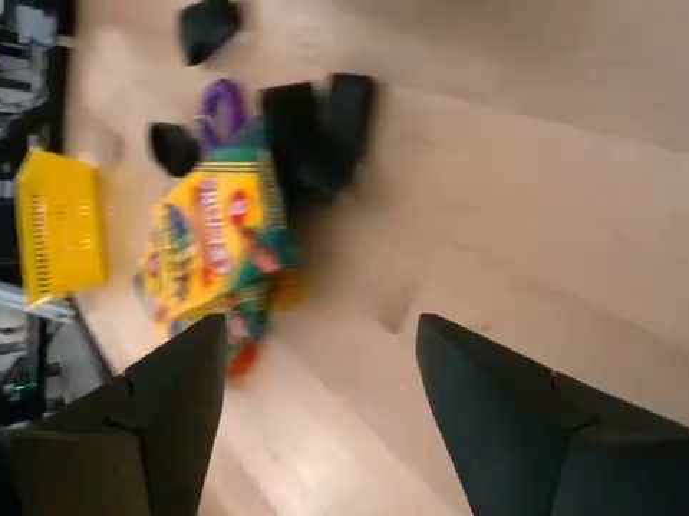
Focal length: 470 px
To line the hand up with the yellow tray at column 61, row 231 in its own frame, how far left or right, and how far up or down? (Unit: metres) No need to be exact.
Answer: 0.23 m to the left, then 0.08 m down
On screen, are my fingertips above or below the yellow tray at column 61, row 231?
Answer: below
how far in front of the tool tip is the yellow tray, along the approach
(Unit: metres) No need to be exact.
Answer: about 0.34 m
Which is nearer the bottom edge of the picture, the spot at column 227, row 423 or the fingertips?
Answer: the spot at column 227, row 423
